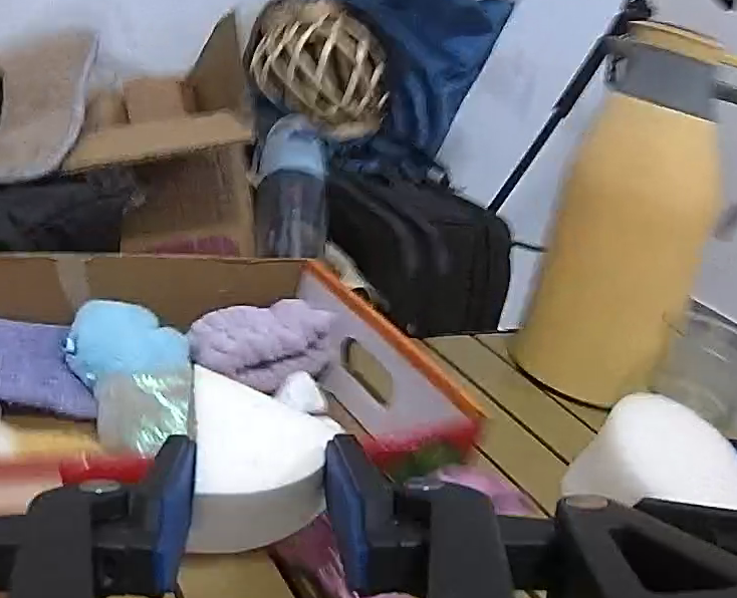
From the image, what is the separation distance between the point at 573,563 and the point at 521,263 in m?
1.23

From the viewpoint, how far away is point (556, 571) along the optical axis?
0.320 feet

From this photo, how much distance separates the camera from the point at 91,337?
428 millimetres

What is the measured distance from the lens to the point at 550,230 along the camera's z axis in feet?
2.01

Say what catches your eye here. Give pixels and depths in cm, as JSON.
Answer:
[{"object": "white foam wedge", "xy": [258, 464], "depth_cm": 14.9}, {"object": "orange-edged cardboard box", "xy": [419, 373], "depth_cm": 44.3}]

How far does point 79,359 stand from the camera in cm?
42.1

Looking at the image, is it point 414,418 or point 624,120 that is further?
point 624,120

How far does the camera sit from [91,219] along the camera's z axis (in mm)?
521

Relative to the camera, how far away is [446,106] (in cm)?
101.0

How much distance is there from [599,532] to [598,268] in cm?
49.9

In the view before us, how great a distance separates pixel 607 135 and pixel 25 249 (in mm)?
448

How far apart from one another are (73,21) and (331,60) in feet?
1.15

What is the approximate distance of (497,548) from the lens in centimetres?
8.9

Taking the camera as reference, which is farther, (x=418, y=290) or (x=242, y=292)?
(x=418, y=290)

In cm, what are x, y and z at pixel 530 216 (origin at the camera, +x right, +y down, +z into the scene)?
(31.8, -15.8, 143.7)

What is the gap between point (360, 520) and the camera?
0.11 metres

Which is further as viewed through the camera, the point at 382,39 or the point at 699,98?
the point at 382,39

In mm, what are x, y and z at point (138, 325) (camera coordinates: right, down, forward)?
(-144, 17, 455)
